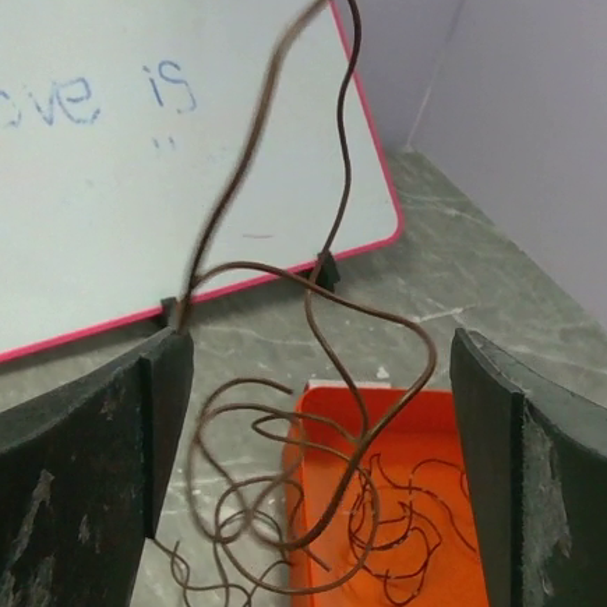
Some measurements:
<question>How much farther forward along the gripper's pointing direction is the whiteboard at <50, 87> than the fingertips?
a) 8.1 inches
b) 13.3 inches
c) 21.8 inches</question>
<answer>b</answer>
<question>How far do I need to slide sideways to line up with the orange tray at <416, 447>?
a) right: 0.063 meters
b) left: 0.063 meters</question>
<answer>a</answer>
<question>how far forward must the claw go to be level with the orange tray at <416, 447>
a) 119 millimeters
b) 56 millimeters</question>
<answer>a</answer>
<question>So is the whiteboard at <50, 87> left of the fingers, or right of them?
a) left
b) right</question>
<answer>a</answer>
